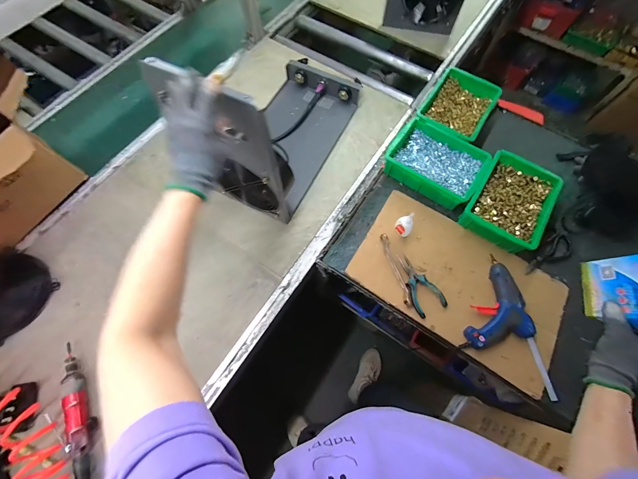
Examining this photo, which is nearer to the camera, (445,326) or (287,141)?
(445,326)

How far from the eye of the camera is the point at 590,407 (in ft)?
1.365

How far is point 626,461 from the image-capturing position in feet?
1.270

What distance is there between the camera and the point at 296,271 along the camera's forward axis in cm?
72.1

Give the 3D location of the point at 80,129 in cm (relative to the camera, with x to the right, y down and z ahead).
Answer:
(-75.9, -35.0, 89.5)

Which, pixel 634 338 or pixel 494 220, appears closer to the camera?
pixel 634 338

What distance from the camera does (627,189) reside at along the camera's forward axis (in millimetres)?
717

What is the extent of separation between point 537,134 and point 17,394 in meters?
1.458

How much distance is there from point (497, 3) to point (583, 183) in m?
0.902

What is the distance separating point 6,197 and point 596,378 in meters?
1.233

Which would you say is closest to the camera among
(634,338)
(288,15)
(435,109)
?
(634,338)

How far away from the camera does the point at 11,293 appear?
630 millimetres

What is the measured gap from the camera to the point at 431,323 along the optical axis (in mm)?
649

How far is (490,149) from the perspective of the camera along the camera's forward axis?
93.1 cm

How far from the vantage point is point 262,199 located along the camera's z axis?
0.676 metres

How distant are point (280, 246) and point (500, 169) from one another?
2.074 ft

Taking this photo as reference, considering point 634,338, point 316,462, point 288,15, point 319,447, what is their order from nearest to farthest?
1. point 316,462
2. point 319,447
3. point 634,338
4. point 288,15

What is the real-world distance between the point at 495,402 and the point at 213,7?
5.721ft

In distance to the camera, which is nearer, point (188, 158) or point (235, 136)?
point (188, 158)

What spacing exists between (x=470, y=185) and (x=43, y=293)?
1.110m

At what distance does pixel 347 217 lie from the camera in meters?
0.774

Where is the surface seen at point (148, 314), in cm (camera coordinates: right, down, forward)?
(-17.7, 7.8, 29.3)

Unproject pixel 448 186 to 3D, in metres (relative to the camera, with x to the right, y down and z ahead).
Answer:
(0.344, -0.141, 0.747)
